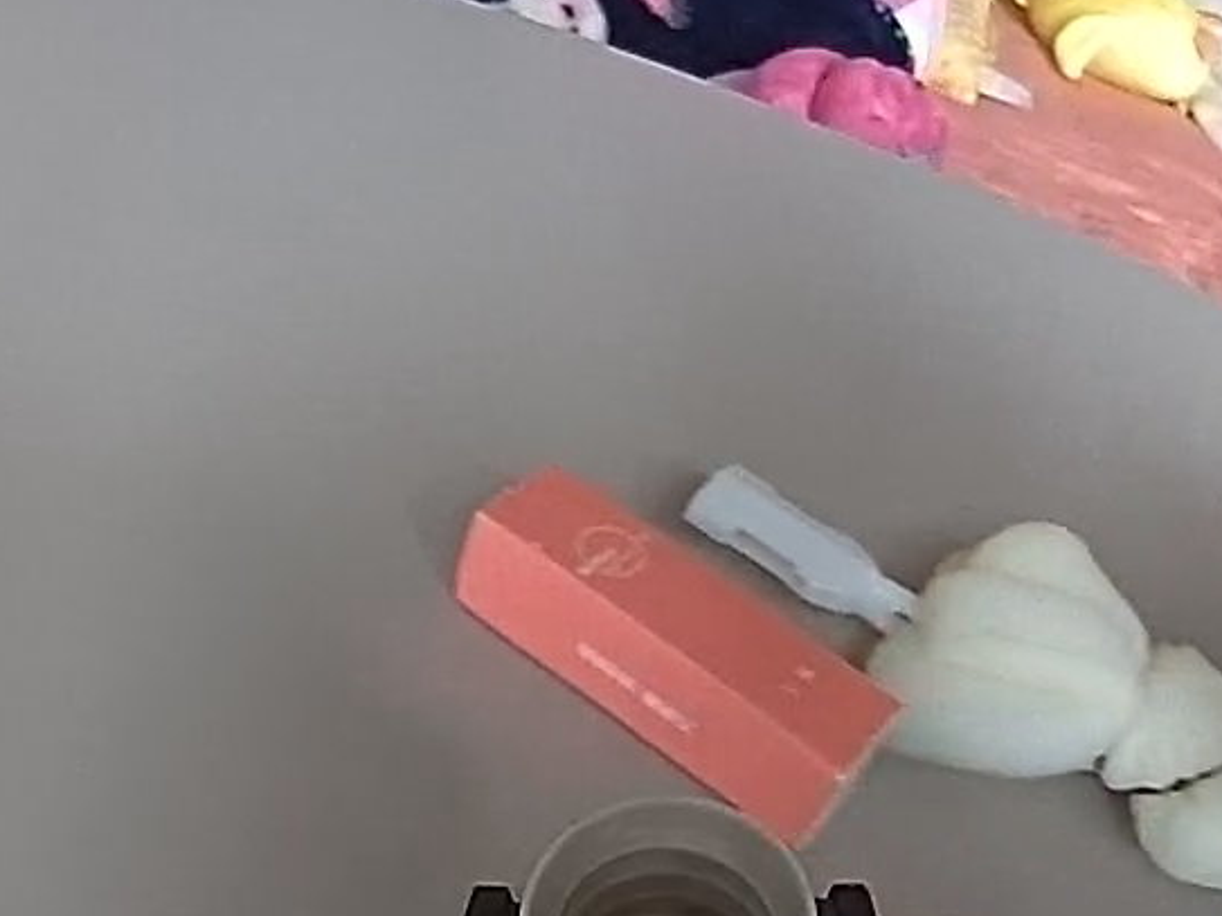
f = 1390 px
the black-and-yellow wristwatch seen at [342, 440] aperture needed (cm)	not in view
width across the orange box seen at [658, 638] (cm)	3
